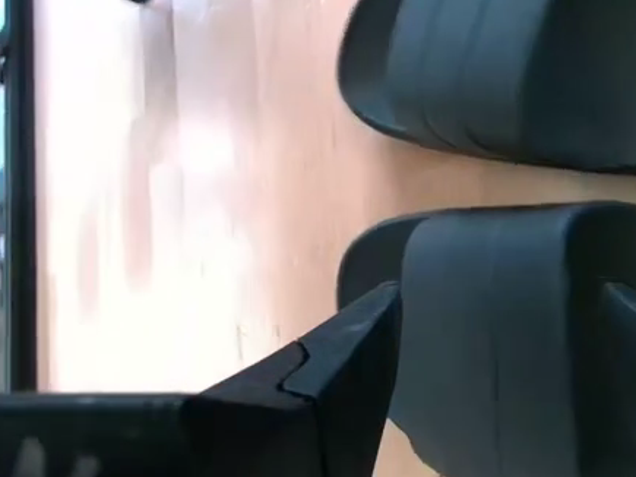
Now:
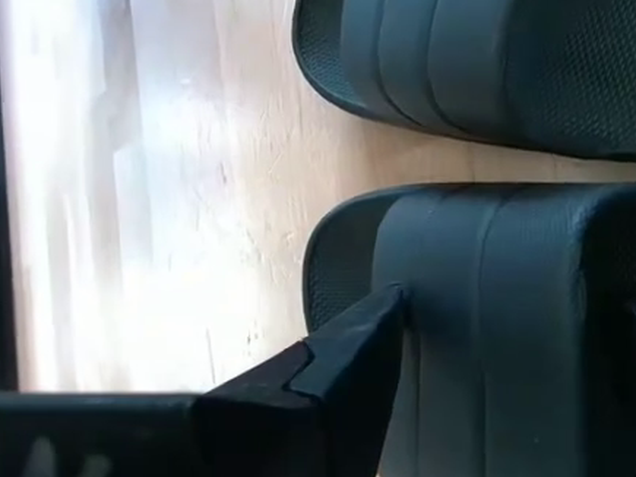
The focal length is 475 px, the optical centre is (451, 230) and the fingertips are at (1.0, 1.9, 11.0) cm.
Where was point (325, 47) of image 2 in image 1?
[367, 79]
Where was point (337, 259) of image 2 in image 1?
[368, 275]
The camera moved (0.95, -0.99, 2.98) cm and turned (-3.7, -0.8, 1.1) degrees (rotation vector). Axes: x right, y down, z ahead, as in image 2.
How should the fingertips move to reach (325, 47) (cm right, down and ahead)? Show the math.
Match in image 1: (367, 79)
Lens distortion: small
Without the rotation = (367, 79) rotated by (3.7, 0.8, -1.1) degrees = (369, 47)
Shift in x = 369 - 325 = 44 px
Pixels from centre = 369 - 451 = -82 px
Depth = (focal length * move right - pixels from centre * move ahead) / shift = (475 * 0.95 - (-82) * 2.98) / 44 = (451.25 - (-244.36)) / 44 = 695.61 / 44 = 15.8 cm
Right of the camera = (x - centre x) * depth / focal length = (325 - 451) * 15.8 / 475 = -4.2 cm
Down from the camera = (y - centre y) * depth / focal length = (47 - 230) * 15.8 / 475 = -6.1 cm
From the fingertips = (right, down, depth) - fingertips = (-4.2, -6.1, 15.8) - (1.0, 1.9, 11.0) = (-5.2, -8.0, 4.8) cm
Would the fingertips close on that exact spot? no
